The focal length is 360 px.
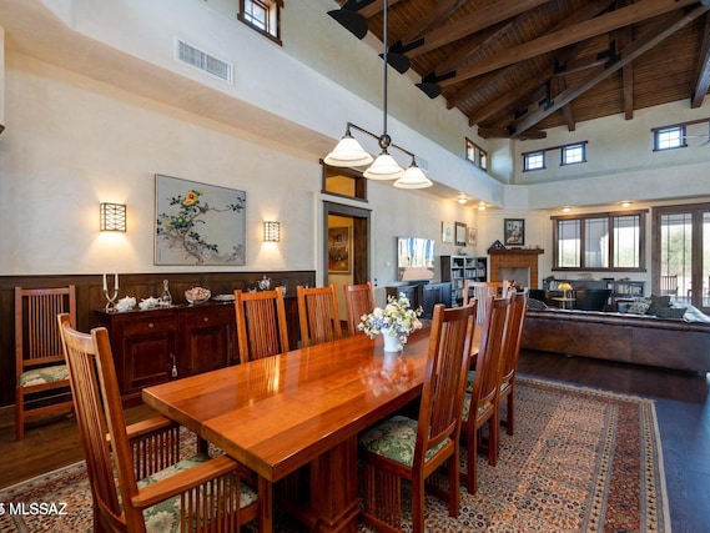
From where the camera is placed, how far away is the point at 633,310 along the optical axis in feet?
19.2

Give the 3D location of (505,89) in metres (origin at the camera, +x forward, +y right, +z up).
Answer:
(8.99, 3.83, 4.49)

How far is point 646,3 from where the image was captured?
523 cm

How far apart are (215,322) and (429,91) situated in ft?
20.7

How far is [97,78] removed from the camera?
127 inches

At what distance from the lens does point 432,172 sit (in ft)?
22.6

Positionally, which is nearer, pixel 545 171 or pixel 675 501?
pixel 675 501

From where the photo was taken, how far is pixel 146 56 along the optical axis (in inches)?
116

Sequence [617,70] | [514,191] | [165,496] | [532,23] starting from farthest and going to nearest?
[514,191]
[617,70]
[532,23]
[165,496]

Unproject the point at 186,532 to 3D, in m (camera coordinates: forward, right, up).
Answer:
(1.15, -0.54, -0.86)

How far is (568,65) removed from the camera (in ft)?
27.1

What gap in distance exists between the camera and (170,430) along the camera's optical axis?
163cm

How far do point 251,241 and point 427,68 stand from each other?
5346mm

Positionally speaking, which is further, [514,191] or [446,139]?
[514,191]

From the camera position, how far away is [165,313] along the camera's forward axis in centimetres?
341

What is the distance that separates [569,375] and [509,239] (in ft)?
23.6

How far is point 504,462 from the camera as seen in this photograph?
7.74ft

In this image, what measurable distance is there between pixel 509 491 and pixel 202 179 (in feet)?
13.3

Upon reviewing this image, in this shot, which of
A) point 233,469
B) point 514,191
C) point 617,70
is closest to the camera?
point 233,469

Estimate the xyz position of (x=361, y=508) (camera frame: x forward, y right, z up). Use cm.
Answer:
(188, 3, -128)

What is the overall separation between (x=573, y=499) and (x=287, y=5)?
553 centimetres

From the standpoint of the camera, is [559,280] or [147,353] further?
[559,280]

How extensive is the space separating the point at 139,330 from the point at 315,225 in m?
2.83
